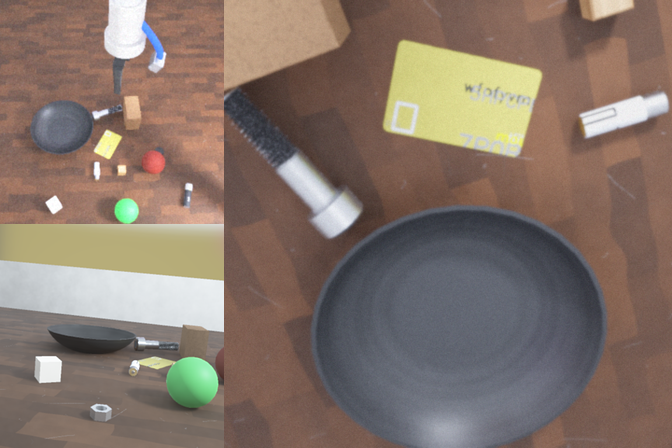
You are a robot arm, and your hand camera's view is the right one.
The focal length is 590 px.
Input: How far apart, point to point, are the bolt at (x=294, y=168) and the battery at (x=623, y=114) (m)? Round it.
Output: 0.20 metres
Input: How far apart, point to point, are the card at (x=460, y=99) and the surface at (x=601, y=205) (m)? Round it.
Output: 0.12 metres
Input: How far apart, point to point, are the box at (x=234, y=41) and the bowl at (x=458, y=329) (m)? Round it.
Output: 0.24 metres
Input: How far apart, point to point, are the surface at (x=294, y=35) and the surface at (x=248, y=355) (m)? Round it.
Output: 0.24 metres
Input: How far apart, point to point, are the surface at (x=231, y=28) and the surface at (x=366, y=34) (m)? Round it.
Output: 0.09 metres
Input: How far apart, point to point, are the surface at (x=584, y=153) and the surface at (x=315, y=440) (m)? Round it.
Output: 0.29 metres
